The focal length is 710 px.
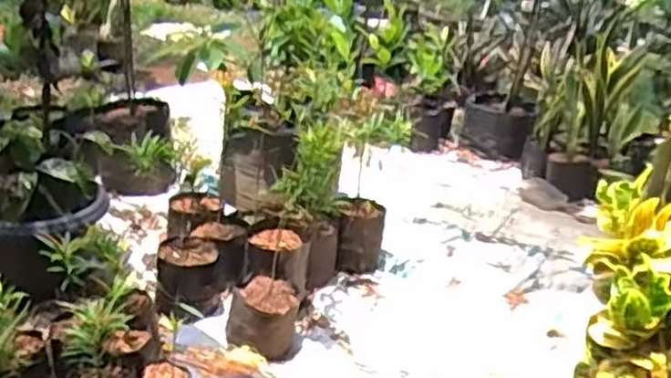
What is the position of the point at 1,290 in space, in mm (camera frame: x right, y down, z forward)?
(-643, 196, 1364)

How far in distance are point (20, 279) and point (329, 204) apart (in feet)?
2.461

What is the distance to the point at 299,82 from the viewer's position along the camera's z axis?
5.717 feet

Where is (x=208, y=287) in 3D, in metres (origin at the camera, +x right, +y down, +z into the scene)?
(-0.307, 0.236, 1.709)

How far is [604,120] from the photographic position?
2607mm

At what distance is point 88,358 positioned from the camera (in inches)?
50.78

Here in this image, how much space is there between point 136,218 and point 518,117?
1.572 m

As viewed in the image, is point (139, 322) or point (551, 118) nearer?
point (139, 322)

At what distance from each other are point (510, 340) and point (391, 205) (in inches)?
31.52

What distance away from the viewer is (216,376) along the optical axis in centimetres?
153.0

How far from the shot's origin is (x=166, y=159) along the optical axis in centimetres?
170.3

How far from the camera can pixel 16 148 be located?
1649mm

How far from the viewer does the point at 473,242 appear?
220.3cm

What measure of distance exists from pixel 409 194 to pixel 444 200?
5.11 inches

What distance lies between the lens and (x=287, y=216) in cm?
168.7

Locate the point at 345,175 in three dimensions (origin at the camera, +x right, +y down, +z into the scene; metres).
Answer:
(0.035, -0.044, 2.381)

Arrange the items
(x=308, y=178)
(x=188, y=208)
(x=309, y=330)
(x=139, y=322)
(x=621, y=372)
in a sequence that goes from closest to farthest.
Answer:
(x=621, y=372) → (x=139, y=322) → (x=308, y=178) → (x=309, y=330) → (x=188, y=208)

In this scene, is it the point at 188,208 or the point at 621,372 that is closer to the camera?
the point at 621,372

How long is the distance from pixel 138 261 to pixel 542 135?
5.132 ft

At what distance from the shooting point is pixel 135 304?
146.8cm

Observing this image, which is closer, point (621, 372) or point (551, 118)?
point (621, 372)

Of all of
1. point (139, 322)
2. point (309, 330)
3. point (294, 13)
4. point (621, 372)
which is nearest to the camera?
point (621, 372)

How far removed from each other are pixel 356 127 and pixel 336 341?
550 millimetres
